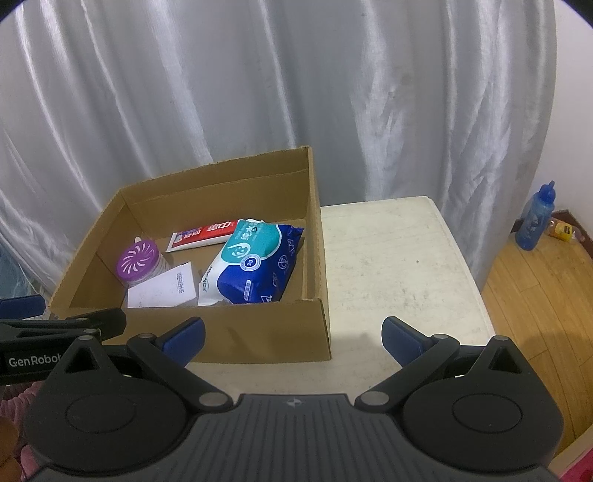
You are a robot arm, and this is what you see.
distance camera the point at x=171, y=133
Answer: 14.6in
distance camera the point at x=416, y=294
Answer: 11.0in
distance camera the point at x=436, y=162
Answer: 17.8in
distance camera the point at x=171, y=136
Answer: 14.8in
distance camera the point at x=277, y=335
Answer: 8.8in
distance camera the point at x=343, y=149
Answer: 16.7in
